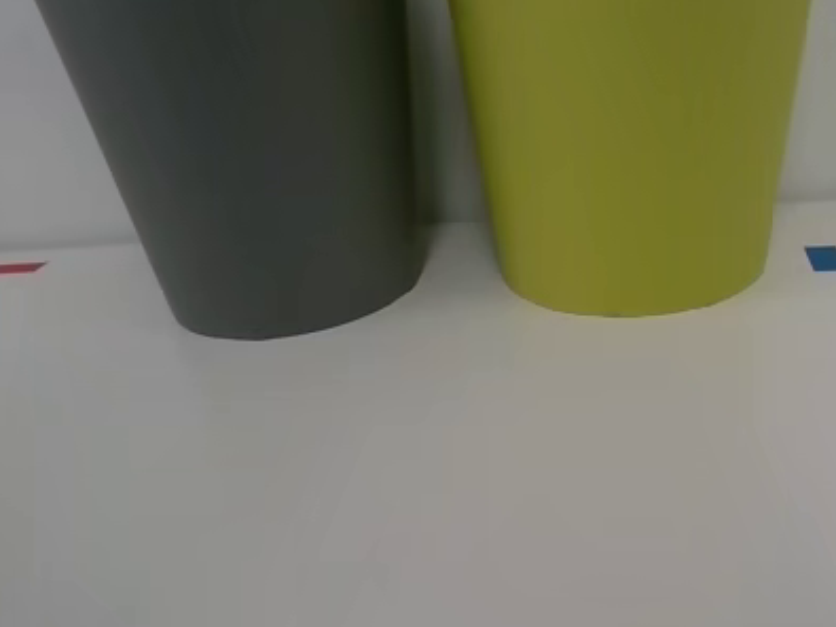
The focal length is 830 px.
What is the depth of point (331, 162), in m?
0.42
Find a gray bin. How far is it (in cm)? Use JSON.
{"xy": [242, 56], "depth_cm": 37.6}
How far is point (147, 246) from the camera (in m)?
0.47
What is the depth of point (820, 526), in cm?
29.2
